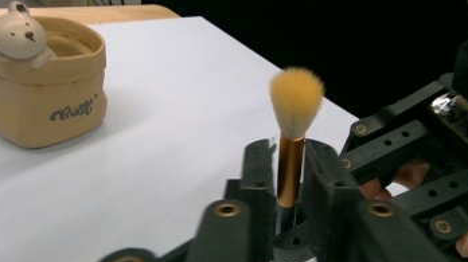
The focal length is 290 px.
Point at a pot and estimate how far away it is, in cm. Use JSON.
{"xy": [41, 81], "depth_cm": 19.6}
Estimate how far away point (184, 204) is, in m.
0.237
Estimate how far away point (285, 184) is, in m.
0.109
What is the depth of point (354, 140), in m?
0.152
